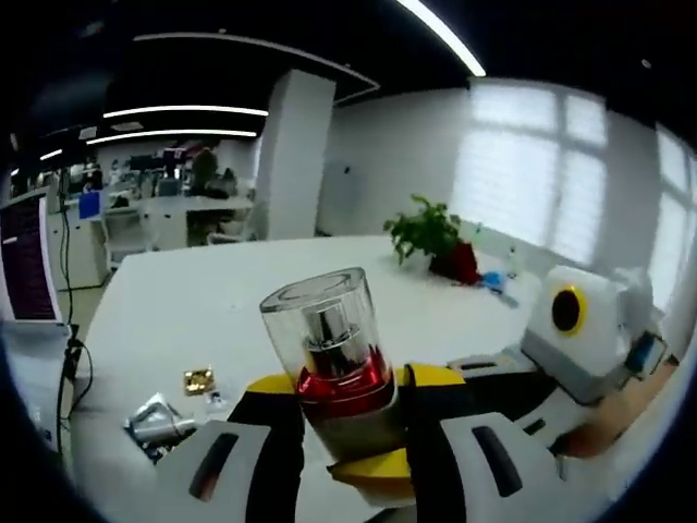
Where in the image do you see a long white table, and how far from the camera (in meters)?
(207, 316), 0.523 meters

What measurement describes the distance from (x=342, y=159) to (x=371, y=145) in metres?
0.670

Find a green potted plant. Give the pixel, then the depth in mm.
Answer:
(435,235), 994 mm

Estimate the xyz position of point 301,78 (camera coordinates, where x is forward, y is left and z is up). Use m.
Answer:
(2.290, 0.679, 2.364)

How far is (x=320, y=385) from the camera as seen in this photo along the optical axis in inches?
2.89

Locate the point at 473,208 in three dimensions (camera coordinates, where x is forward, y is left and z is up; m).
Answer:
(2.233, -1.301, 0.558)

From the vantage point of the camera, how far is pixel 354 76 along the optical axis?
269.4 cm

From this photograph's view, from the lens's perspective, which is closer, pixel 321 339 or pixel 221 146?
pixel 321 339

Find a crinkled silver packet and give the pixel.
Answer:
(158, 420)

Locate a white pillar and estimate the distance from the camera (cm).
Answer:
[294, 153], 270.9 cm

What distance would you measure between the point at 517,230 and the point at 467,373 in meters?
2.403

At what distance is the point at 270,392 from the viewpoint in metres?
0.079

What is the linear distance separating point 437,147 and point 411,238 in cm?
202.9

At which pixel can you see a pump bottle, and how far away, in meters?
[330,366], 0.073 meters

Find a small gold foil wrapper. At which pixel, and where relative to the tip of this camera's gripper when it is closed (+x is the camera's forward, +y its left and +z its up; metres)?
(198, 381), offset (0.203, 0.295, -0.184)

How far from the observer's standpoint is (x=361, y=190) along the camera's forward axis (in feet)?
11.185

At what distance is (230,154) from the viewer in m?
4.728

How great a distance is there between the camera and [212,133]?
425.0cm

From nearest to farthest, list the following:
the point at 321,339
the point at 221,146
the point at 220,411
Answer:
the point at 321,339, the point at 220,411, the point at 221,146

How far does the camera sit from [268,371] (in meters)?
0.412

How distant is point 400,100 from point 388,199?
4.896 feet

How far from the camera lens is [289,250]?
1.128 metres

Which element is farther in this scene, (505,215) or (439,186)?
(439,186)
